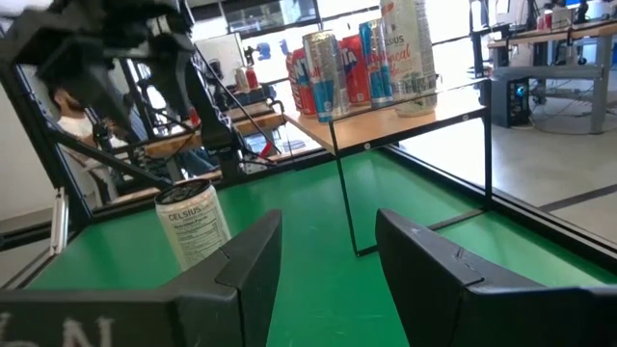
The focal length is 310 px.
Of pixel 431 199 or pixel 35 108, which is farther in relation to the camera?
pixel 35 108

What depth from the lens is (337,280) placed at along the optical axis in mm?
385

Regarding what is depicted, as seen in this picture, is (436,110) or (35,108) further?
(35,108)

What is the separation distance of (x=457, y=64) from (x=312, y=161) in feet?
11.216

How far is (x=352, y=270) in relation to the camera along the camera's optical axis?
39.7 cm

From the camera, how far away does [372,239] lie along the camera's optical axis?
0.450 m

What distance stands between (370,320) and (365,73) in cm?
40.2

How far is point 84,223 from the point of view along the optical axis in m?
0.766

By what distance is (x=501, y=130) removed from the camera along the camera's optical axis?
10.493ft

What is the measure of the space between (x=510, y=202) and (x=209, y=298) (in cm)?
48.3

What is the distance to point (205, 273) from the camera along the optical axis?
0.207 ft

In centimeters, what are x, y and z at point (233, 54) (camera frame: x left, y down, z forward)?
(66.2, -106.3, 276.9)

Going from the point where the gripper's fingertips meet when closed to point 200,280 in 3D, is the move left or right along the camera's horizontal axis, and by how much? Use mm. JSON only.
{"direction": "left", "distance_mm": 32}

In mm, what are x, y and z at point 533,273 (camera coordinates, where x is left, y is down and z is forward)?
(-233, 102, 321)

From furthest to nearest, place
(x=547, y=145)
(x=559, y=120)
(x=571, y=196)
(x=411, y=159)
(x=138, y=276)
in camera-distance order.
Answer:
(x=559, y=120), (x=547, y=145), (x=571, y=196), (x=411, y=159), (x=138, y=276)

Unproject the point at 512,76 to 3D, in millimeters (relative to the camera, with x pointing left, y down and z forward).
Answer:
(-2024, -970, 3080)

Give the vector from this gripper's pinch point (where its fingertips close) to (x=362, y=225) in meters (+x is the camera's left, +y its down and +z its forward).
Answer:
(-0.075, 0.061, 0.385)

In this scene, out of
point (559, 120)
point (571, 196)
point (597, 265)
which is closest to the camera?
point (597, 265)

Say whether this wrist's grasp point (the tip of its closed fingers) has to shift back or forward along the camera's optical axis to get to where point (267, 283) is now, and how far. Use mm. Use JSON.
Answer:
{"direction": "back", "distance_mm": 27}

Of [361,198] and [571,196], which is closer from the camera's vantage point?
[361,198]

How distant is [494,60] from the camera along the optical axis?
129.43 inches

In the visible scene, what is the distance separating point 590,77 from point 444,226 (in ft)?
10.751

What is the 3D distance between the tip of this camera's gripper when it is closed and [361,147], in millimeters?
266

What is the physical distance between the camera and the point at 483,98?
408mm

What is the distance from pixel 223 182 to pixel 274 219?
2.390 feet

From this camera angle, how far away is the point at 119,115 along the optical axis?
0.954ft

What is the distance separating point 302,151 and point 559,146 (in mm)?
2664
